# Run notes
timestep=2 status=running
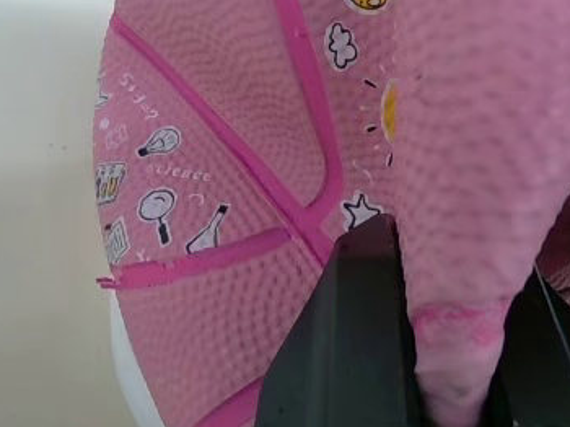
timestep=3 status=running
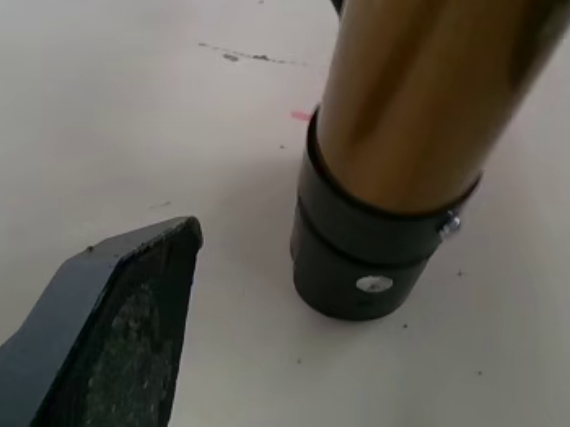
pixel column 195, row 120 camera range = 15 centimetres.
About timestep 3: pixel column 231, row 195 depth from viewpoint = 14 centimetres.
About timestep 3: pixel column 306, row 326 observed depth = 12 centimetres.
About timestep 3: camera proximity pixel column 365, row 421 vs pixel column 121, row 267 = Pixel column 121, row 267.
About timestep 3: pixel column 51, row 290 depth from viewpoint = 7 centimetres.
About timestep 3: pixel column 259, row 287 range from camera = 12 centimetres.
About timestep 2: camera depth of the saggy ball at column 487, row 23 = 6 centimetres.
